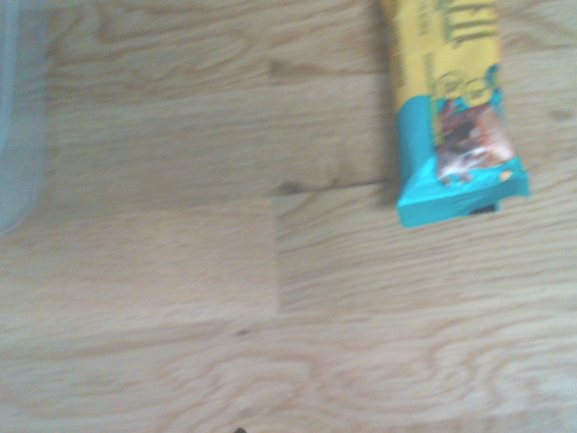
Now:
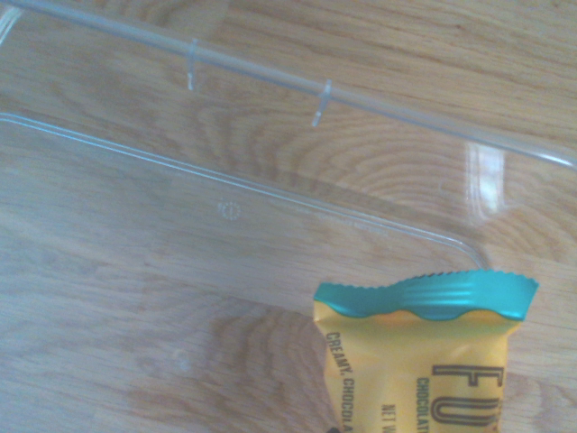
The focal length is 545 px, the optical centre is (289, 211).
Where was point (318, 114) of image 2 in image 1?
out of view
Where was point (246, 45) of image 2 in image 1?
out of view
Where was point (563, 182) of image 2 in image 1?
out of view
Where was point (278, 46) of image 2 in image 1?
out of view
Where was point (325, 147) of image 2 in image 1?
out of view
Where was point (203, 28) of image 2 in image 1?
out of view
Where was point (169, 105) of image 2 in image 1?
out of view
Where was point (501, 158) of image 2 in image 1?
out of view
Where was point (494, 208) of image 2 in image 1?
out of view
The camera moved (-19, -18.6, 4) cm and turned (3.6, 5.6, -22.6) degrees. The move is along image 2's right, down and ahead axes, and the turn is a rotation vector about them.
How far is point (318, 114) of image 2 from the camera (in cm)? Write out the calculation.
Match in image 1: out of view, so can't triangulate
Depth: about 22.7 cm
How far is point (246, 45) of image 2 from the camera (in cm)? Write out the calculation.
Match in image 1: out of view, so can't triangulate
Depth: about 23.1 cm
